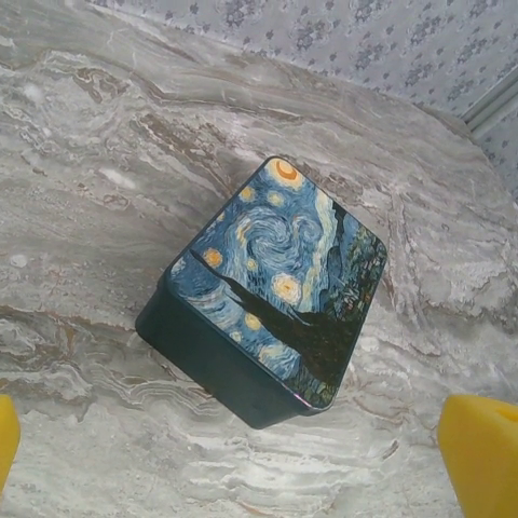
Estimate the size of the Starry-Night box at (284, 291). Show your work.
Physical span ~ 18.2 cm
Edge pixels: (205, 389), (348, 214)
Span in the image = sqrt((348 - 205)**2 + (389 - 214)**2) = 226 px
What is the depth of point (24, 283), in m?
0.286
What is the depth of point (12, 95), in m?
0.362
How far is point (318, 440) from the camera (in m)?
0.322
